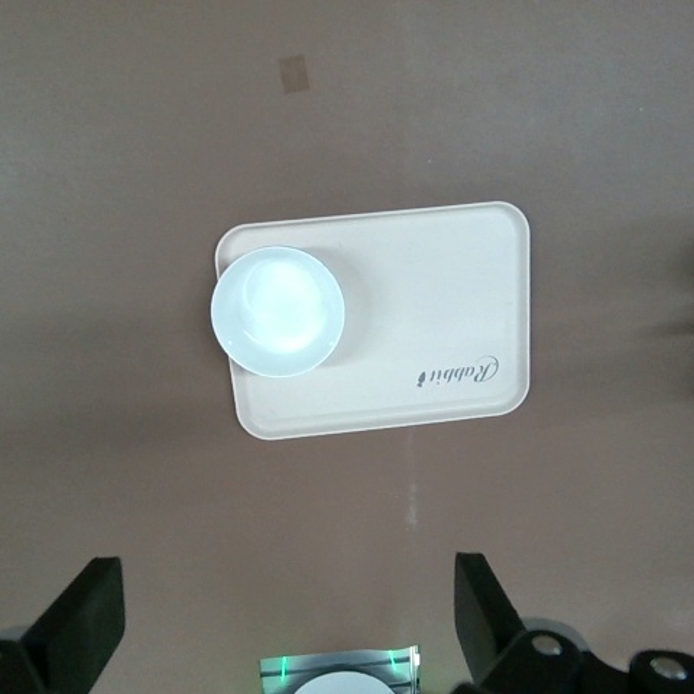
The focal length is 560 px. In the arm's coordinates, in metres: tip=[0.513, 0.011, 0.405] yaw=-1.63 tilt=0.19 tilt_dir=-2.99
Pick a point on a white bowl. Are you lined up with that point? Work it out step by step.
White bowl: pixel (279, 304)
Spot straight below the gripper: (299, 308)
Offset right in the picture ≈ -0.018 m
Offset up in the picture ≈ 0.004 m
Picture right, in the arm's axes = (cos(yaw), sin(yaw)) = (cos(-1.63), sin(-1.63)) = (-0.059, -0.998)
Picture up, in the arm's axes = (-sin(yaw), cos(yaw)) = (0.998, -0.059)
Move = offset right × picture right + offset up × picture up = -0.018 × (-0.059, -0.998) + 0.004 × (0.998, -0.059) = (0.005, 0.018) m
Goal = tip + move = (0.513, 0.011) + (0.005, 0.018) = (0.518, 0.029) m
Distance to move = √(0.005² + 0.018²) = 0.019 m
Lined up (within 0.02 m)? 0.019 < 0.02, so yes
